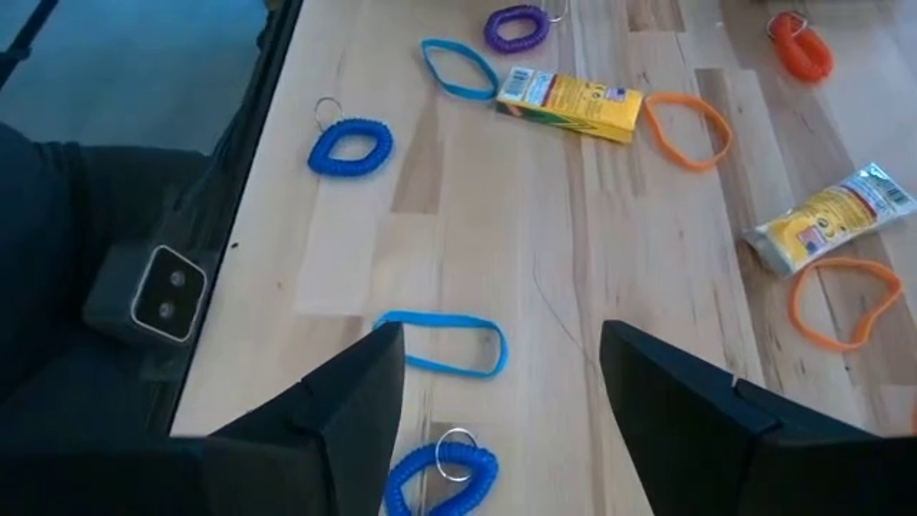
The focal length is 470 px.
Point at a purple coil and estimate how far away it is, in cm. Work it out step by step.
Pixel: (533, 40)
Opposite edges: (485, 28), (548, 28)
Apparent size = 548 - 485 = 63 px
True size ≈ 4.9 cm
Distance from the camera = focal length * true size / apparent size = 470 * 4.9 / 63 = 36.6 cm
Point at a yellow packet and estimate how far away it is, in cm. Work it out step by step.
Pixel: (857, 205)
Opposite edges: (816, 194), (842, 242)
Apparent size = sqrt((842 - 816)^2 + (242 - 194)^2) = 55 px
True size ≈ 3.1 cm
Distance from the camera = focal length * true size / apparent size = 470 * 3.1 / 55 = 26.5 cm
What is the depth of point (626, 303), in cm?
26.8
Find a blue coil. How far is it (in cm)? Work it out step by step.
Pixel: (333, 166)
Opposite edges: (313, 148), (391, 148)
Apparent size = 391 - 313 = 78 px
True size ≈ 5.3 cm
Distance from the camera = focal length * true size / apparent size = 470 * 5.3 / 78 = 31.9 cm
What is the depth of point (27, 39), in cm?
162.1
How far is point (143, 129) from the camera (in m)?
1.412
